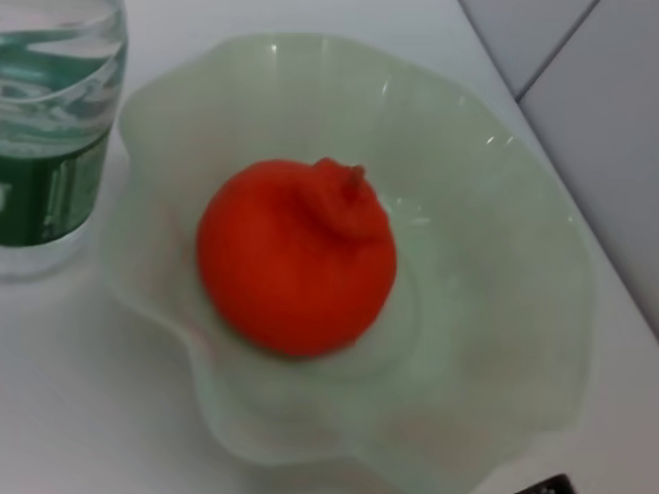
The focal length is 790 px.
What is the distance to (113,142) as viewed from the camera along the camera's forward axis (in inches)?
14.86

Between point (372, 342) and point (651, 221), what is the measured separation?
0.585 ft

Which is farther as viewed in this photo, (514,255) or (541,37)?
(541,37)

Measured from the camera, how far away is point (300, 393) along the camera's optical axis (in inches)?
13.25

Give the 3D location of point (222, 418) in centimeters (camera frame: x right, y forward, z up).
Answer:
(-3.6, 27.3, -5.8)

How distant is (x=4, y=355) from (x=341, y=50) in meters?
0.202

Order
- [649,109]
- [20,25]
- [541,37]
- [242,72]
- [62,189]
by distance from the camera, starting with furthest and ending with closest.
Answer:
1. [541,37]
2. [649,109]
3. [242,72]
4. [62,189]
5. [20,25]

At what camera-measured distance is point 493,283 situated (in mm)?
383

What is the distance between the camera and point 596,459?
1.245ft

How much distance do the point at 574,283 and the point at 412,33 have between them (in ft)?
0.709

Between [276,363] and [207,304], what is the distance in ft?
0.128

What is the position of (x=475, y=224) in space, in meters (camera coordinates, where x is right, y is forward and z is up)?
(0.073, 0.396, 0.012)

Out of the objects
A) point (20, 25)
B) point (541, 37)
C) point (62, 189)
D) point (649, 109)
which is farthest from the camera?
point (541, 37)

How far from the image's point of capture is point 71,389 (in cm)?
30.9

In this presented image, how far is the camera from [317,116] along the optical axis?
392 millimetres

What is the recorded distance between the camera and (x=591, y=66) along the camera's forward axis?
1.474ft

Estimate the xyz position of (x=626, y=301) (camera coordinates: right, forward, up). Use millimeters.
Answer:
(167, 443, -31)

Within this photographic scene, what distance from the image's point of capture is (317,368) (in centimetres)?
34.5

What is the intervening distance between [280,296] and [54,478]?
0.339ft

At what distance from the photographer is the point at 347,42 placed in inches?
15.22

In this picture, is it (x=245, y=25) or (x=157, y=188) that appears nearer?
(x=157, y=188)

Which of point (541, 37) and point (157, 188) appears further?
point (541, 37)

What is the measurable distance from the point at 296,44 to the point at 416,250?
116 mm
